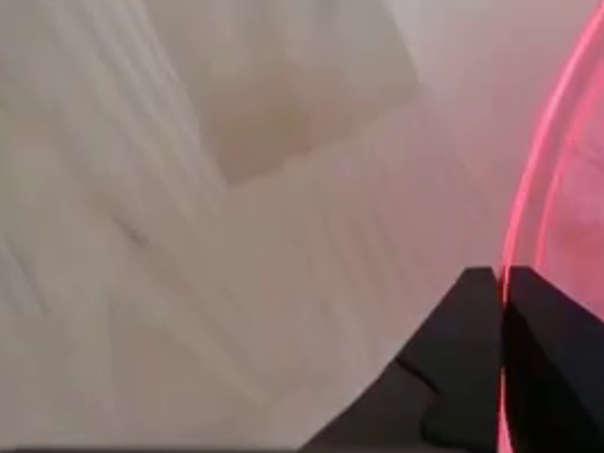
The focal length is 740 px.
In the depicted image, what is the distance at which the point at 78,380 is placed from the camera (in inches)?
6.87

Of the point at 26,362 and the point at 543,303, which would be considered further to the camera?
the point at 26,362

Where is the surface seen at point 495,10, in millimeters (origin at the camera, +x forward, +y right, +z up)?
(164, 45, 50)

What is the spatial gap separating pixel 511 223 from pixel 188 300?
7.5cm

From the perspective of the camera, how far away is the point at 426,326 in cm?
8.4

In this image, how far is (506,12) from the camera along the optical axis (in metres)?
0.164

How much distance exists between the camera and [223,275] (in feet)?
0.563

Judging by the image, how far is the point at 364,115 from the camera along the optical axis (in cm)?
16.7

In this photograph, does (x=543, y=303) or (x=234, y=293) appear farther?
(x=234, y=293)

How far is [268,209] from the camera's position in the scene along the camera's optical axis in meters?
0.170

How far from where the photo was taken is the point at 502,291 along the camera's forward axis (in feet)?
0.312

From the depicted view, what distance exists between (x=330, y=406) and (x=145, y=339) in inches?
1.74

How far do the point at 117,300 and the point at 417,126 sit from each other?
7.7cm

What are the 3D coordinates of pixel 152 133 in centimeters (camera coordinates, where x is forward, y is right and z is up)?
(16.8, -3.2, 2.0)

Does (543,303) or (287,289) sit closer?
(543,303)

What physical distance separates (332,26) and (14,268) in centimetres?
8.7

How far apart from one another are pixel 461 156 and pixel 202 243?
62mm

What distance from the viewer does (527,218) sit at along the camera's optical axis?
6.56 inches

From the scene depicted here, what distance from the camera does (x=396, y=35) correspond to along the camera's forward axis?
165mm

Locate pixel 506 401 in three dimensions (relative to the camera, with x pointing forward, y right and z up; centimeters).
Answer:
(9.0, 2.5, -2.2)
